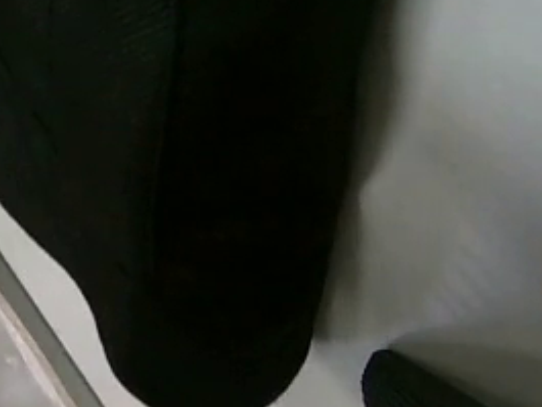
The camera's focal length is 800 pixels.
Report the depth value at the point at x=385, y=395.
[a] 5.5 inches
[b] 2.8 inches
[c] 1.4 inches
[a] 5.5 inches
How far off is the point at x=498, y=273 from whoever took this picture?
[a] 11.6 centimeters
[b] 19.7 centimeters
[a] 11.6 centimeters
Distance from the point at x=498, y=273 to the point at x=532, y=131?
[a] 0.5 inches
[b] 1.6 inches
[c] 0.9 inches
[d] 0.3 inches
[c] 0.9 inches
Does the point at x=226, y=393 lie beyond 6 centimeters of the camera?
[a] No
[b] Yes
[b] Yes
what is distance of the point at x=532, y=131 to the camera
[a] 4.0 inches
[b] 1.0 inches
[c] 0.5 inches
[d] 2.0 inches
[a] 4.0 inches
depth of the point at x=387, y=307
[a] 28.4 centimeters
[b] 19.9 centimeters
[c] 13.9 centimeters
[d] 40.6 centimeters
[c] 13.9 centimeters
